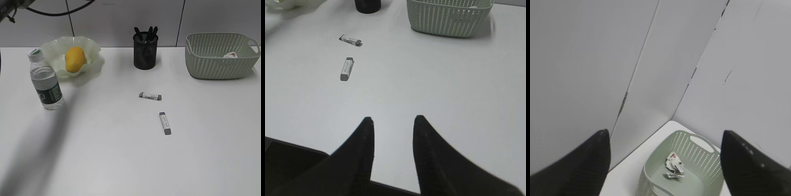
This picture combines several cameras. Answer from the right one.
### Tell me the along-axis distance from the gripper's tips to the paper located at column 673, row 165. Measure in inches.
12.1 in

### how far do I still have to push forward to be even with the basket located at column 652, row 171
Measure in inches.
10.8 in

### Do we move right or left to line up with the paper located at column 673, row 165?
right

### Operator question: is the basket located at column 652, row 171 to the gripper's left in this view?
yep

